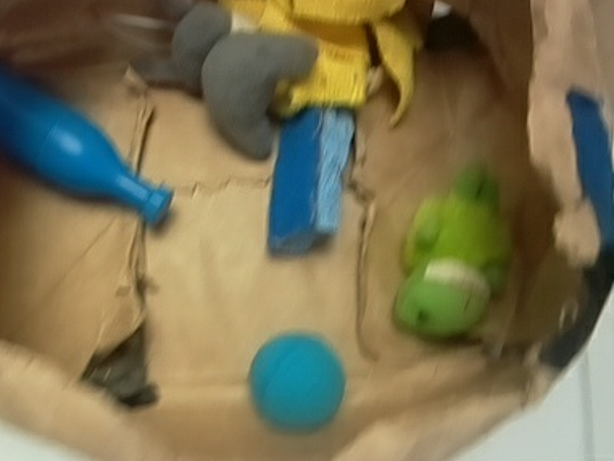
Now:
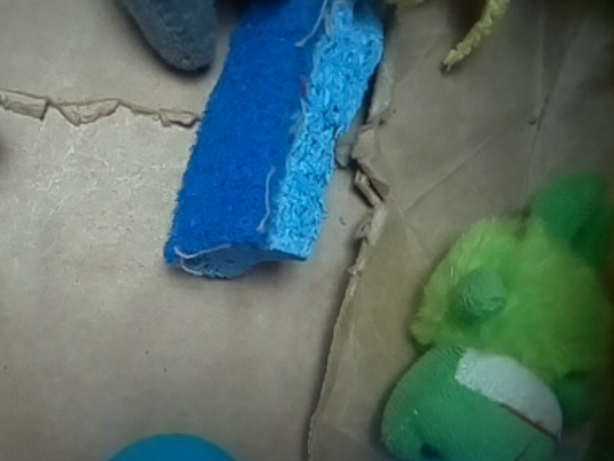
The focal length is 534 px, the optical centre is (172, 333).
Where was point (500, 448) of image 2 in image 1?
[455, 302]
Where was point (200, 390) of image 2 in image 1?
[297, 316]
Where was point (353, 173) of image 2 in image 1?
[354, 189]
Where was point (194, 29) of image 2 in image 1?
[262, 137]
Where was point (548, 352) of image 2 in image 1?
[471, 251]
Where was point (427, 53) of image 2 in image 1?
[380, 122]
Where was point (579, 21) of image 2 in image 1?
[462, 82]
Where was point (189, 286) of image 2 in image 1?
[281, 261]
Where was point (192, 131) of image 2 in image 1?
[268, 185]
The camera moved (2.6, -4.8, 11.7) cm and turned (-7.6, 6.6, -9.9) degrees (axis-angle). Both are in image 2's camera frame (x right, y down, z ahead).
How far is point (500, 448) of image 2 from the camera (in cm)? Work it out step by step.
In image 1: (455, 302)
Lens distortion: too large to triangulate
Depth ≈ 10.7 cm
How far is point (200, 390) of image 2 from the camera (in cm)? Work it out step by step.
In image 1: (297, 316)
Lens distortion: small
Corrected for the turn = (297, 316) rotated by (7.6, -6.6, 9.9) degrees = (242, 262)
Parallax in y = 262 - 390 = -128 px
Pixels from centre = 262 - 333 = -71 px
Depth = (focal length × move down - pixels from centre × move ahead) / parallax = (534 × (-4.8) - (-71) × 11.7) / (-128) = (-2563.2 - (-830.7)) / (-128) = -1732.5 / (-128) = 13.5 cm
